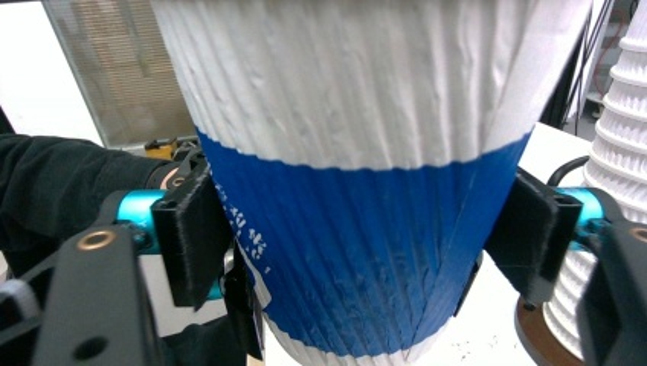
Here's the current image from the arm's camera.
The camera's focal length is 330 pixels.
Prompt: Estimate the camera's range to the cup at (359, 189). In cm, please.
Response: 5.7 centimeters

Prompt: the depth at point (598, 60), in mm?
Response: 2346 millimeters

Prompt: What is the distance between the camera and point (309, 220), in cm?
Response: 6.2 centimeters

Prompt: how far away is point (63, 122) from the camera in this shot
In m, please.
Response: 2.151 meters

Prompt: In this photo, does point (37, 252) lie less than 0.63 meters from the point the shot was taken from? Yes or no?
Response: yes

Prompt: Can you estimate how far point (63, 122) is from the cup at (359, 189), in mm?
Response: 2730 millimeters

